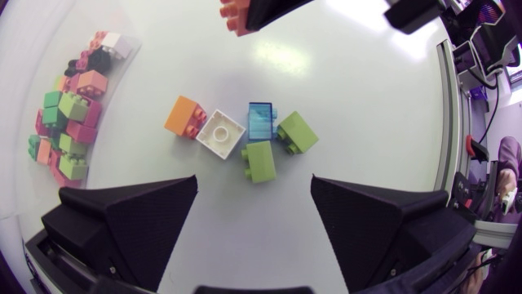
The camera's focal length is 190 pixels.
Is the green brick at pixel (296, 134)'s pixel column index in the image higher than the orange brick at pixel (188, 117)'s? Yes
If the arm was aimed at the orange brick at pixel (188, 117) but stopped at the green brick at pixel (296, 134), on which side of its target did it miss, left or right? Right
